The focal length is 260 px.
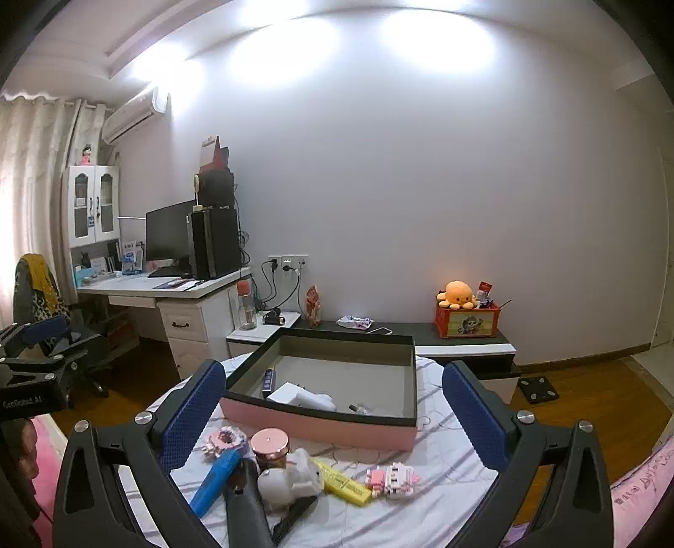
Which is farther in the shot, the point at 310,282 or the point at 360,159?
the point at 310,282

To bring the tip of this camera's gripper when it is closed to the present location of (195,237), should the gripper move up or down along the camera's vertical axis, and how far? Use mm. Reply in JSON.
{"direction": "up", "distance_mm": 306}

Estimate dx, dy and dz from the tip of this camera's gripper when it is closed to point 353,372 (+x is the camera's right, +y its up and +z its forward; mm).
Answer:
(38, -118, 334)

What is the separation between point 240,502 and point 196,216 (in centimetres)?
129.6

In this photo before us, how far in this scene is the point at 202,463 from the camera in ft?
0.81

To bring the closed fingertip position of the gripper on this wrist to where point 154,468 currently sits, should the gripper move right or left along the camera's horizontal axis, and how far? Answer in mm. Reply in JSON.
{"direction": "left", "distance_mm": 46}

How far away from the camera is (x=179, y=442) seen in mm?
64

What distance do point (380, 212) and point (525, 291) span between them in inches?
39.96

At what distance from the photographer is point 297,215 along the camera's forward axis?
1423mm

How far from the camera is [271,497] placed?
19.7cm

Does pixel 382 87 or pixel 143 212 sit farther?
pixel 143 212

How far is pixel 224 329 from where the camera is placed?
126.5 centimetres

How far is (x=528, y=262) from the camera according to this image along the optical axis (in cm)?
121.7

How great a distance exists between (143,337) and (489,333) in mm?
2834

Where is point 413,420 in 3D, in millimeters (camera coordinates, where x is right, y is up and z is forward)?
(95, -154, 266)

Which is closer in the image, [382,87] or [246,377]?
[246,377]

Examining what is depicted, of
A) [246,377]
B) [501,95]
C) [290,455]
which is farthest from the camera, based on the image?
[501,95]

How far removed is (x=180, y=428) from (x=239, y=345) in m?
1.29

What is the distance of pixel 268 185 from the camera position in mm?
1407

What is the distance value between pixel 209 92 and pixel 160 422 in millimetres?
2065

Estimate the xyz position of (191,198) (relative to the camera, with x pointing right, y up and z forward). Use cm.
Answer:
(-96.1, 62.0, 152.6)

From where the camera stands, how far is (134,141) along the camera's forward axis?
1.52 meters

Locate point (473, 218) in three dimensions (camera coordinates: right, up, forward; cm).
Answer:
(77.5, 38.3, 123.7)

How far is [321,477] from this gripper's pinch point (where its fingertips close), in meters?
0.19

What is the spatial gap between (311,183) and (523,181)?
4.095 ft

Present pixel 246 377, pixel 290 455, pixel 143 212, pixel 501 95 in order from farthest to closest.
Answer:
1. pixel 143 212
2. pixel 501 95
3. pixel 246 377
4. pixel 290 455

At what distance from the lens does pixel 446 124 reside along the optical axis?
1.12 m
